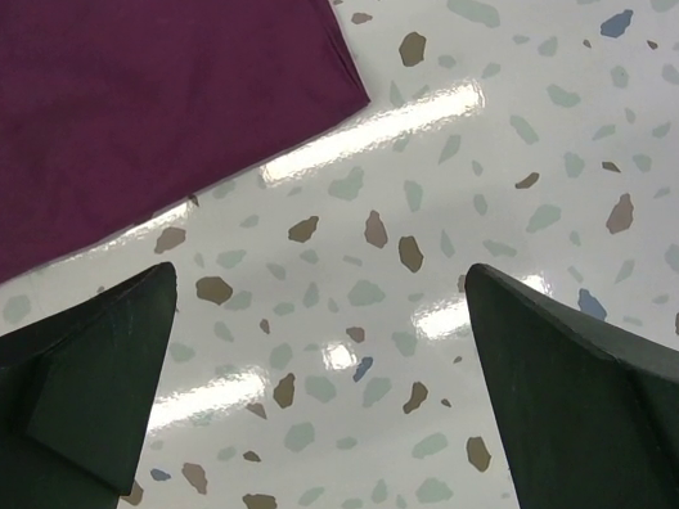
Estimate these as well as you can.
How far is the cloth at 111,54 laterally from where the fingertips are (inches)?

Left 4.7 inches

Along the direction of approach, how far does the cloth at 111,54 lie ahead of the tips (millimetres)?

Around 169 millimetres

